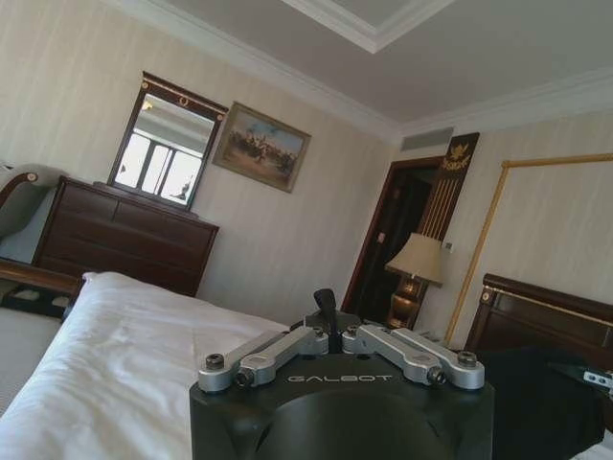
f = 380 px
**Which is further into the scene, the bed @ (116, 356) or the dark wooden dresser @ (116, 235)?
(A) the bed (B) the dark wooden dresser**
B

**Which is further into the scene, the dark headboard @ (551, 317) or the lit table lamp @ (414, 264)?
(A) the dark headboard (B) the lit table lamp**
B

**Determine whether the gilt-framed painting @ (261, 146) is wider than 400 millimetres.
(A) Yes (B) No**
A

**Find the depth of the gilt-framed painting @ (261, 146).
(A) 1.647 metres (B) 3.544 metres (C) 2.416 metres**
B

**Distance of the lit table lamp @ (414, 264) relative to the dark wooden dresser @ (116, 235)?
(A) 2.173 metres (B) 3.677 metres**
A

